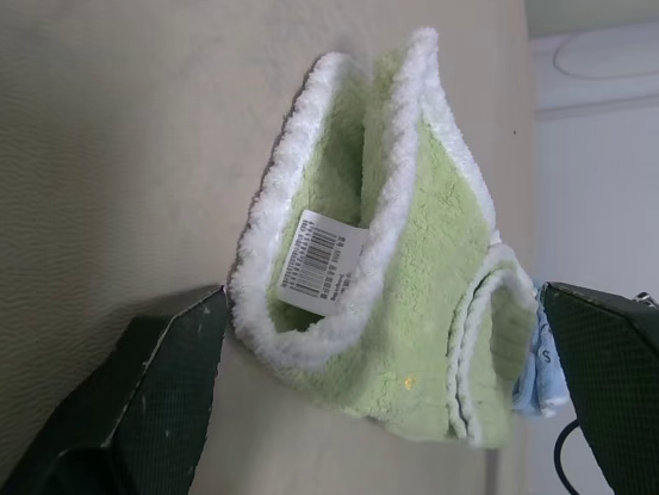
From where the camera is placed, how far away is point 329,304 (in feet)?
0.377

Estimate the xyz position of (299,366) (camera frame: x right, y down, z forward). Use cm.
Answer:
(-0.7, 2.7, 10.4)

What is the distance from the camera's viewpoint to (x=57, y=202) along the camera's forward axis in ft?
0.236

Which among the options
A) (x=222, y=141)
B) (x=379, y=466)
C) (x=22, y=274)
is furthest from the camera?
(x=379, y=466)

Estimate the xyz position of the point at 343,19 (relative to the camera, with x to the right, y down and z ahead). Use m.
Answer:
(0.004, -0.067, 0.139)

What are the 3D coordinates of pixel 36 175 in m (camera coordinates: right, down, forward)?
(-0.043, -0.010, 0.069)

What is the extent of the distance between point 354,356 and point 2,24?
0.093 meters

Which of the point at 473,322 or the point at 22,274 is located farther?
the point at 473,322

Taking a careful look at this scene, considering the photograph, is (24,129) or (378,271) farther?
(378,271)

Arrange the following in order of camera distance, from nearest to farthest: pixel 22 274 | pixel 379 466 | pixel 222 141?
1. pixel 22 274
2. pixel 222 141
3. pixel 379 466

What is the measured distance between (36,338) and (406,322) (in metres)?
0.102

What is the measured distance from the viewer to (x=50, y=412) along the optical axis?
71 millimetres

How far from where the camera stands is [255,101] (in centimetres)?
11.0

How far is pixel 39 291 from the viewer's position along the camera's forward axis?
0.229 ft

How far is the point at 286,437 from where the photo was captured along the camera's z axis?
11.6 centimetres

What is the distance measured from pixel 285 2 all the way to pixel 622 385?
112 mm

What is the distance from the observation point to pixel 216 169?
10.0 centimetres

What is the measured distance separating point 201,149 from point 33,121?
33mm

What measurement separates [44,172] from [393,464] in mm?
161

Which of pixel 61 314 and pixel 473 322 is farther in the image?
pixel 473 322

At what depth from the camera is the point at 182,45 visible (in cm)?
9.2

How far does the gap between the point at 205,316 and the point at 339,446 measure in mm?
78

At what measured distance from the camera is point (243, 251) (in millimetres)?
106
